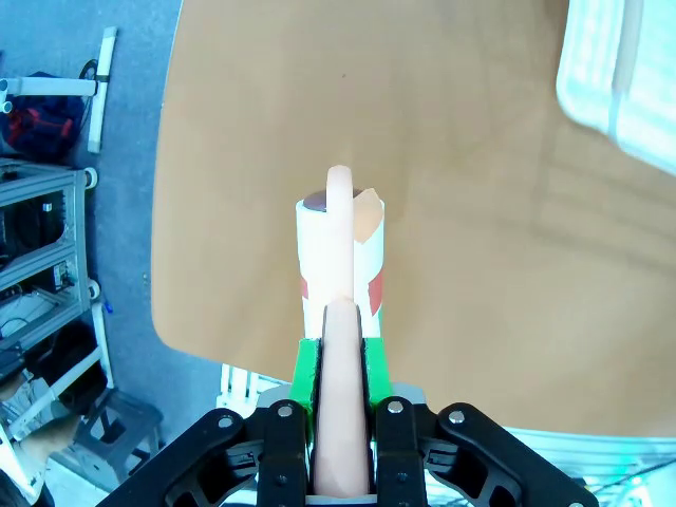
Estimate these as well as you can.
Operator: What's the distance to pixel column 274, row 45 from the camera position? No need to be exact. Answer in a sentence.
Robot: I'd estimate 33 centimetres.
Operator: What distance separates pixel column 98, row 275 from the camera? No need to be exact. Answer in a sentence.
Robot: I'd estimate 138 centimetres.
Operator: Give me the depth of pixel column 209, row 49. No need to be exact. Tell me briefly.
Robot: Maybe 34 centimetres.
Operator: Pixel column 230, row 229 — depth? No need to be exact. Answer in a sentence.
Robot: Pixel column 230, row 229 sits about 39 centimetres away.
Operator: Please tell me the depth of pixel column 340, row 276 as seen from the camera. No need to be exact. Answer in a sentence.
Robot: That's 17 centimetres.
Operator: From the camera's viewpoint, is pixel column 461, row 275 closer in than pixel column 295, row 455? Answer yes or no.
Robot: no
